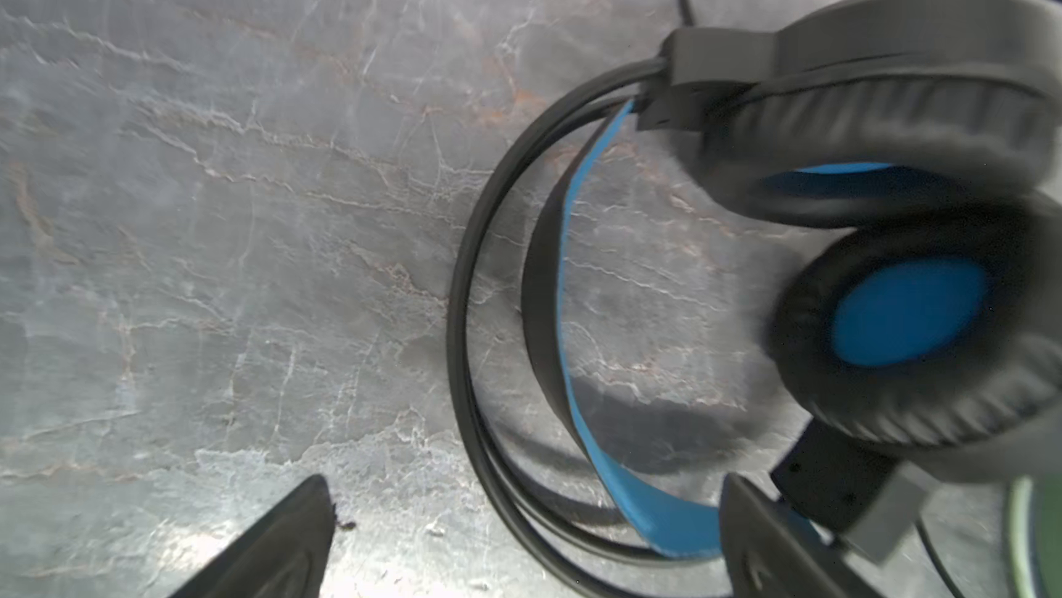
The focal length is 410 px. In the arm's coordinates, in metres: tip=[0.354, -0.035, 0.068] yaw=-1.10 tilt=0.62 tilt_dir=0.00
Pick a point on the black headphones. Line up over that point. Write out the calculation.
Black headphones: pixel (883, 118)
Going straight down, the gripper lands at: (482, 433)
Error right in the image ≈ 0.104 m
Error up in the image ≈ 0.090 m
Image right, in the arm's axes = (cos(yaw), sin(yaw)) = (cos(-1.10), sin(-1.10)) = (0.454, -0.891)
Image up, in the arm's axes = (-sin(yaw), cos(yaw)) = (0.891, 0.454)
Move = error right · image right + error up · image up = 0.104 · (0.454, -0.891) + 0.090 · (0.891, 0.454) = (0.127, -0.052) m
Goal = tip + move = (0.354, -0.035) + (0.127, -0.052) = (0.481, -0.087) m
Distance to move = √(0.127² + (-0.052)²) = 0.137 m
Lined up already (within 0.02 m)? 0.137 ≥ 0.02, so no
